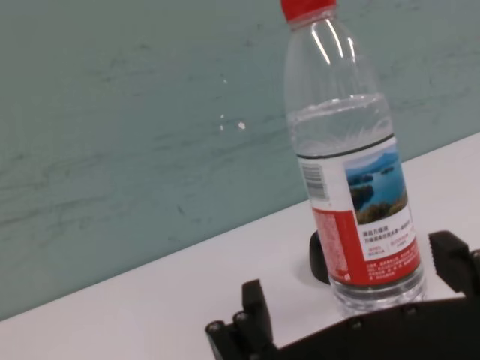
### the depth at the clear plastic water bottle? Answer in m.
Estimated at 0.267 meters.

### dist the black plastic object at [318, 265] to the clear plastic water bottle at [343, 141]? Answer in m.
0.150 meters or so.

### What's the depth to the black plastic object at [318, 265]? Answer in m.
I'd say 0.384 meters.

